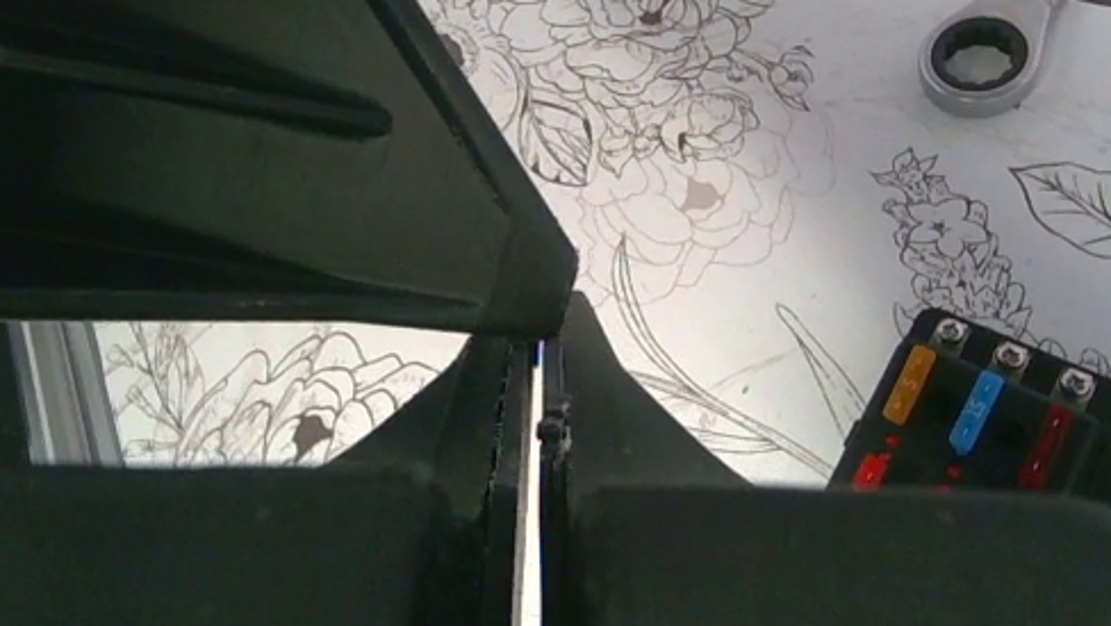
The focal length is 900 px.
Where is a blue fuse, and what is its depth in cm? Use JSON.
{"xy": [966, 429], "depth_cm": 20.1}
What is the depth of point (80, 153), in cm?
9.1
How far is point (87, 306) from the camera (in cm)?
9.1
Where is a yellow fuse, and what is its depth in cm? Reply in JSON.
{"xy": [911, 381], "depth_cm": 21.1}
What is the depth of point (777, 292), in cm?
26.5
